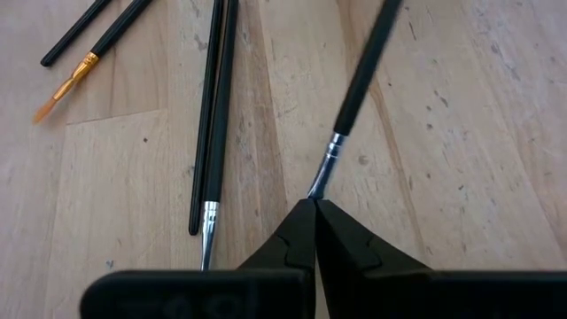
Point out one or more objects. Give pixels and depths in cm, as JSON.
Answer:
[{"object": "silver ferrule", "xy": [321, 177], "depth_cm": 10.1}]

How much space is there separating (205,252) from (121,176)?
0.137ft

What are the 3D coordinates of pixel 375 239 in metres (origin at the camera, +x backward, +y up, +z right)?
(-0.073, -0.020, 0.023)

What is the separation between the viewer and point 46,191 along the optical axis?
102 mm

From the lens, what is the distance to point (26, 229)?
9.9 cm

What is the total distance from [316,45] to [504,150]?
0.08 meters

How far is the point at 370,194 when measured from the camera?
0.10 m

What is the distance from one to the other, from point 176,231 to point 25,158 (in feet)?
0.21

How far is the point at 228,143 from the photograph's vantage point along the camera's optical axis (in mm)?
108

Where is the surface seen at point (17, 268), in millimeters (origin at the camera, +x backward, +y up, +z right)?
(-96, -36, -90)

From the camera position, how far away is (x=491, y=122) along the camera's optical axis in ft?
0.36

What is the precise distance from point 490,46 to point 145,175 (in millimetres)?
146

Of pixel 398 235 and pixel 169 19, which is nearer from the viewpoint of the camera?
pixel 398 235

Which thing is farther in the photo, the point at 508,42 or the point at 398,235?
the point at 508,42

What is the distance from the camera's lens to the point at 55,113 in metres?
0.11

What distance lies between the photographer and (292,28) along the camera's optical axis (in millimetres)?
120

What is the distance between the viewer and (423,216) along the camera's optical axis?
0.330ft
